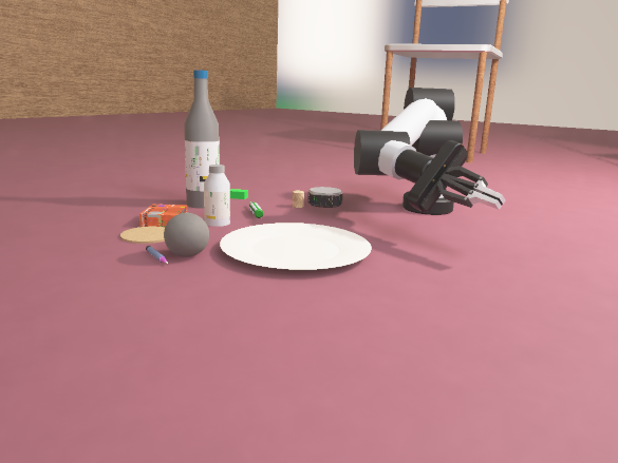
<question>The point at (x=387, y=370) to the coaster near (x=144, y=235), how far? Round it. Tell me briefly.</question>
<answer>~0.57 meters</answer>
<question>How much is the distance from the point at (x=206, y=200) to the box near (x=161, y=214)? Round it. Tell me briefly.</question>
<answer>I get 0.09 meters.</answer>
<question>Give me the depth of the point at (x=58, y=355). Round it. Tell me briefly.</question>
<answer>It's 0.52 meters away.</answer>
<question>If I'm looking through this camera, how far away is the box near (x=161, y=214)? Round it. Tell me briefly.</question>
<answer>The depth is 0.97 meters.</answer>
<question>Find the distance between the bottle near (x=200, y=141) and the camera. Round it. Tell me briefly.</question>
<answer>Somewhere near 1.10 meters.</answer>
